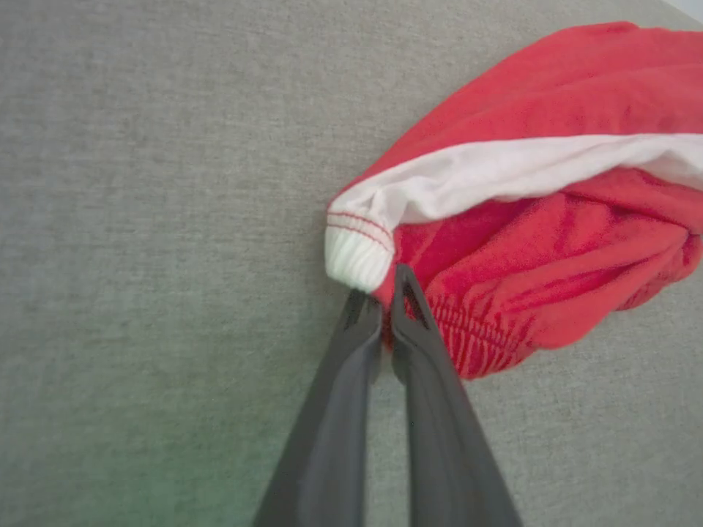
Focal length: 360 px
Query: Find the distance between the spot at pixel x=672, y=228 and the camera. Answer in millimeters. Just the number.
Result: 140
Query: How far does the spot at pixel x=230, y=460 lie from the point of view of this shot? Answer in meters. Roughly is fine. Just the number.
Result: 0.10
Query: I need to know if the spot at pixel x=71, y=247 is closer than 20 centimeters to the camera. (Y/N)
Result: Y
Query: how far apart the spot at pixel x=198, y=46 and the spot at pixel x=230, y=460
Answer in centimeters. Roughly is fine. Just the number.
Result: 14
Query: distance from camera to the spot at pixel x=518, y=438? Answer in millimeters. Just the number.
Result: 129
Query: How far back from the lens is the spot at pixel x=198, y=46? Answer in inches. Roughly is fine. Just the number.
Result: 5
